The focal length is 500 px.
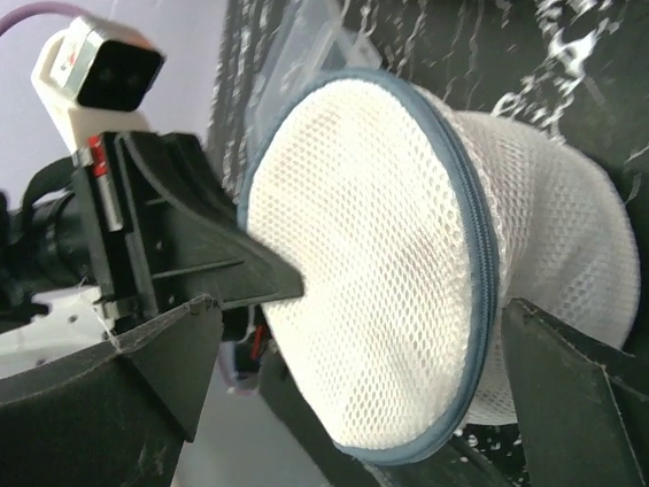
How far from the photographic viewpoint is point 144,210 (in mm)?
270

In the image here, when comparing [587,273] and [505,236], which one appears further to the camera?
[587,273]

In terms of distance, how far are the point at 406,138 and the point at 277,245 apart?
0.112m

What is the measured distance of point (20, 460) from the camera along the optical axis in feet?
0.231

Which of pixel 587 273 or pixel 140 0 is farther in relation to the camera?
pixel 140 0

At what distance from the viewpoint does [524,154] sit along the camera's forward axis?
0.545ft

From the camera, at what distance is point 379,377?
0.202 metres

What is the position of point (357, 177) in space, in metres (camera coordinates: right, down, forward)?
(0.014, -0.026, 0.197)

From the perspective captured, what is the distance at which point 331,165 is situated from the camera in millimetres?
209

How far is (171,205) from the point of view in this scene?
27.2cm

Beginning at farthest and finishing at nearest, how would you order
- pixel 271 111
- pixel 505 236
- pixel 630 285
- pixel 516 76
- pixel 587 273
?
pixel 271 111, pixel 516 76, pixel 630 285, pixel 587 273, pixel 505 236

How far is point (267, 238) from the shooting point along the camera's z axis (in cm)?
26.0

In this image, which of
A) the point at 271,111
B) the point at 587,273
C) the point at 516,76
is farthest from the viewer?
the point at 271,111

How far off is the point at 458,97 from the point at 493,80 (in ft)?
0.099

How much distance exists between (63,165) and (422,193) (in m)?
0.227

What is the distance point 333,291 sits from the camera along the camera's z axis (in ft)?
0.749

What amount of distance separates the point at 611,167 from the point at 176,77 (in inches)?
26.25

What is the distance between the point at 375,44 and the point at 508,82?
0.521 ft

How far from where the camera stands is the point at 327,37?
19.02 inches

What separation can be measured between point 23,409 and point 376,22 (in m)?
0.414

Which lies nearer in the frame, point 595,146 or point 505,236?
point 505,236

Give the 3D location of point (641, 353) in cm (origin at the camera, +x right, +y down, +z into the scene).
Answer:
(14.8, 5.1, 21.6)

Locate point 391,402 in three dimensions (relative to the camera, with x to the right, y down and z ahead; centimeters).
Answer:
(2.7, 6.4, 19.7)
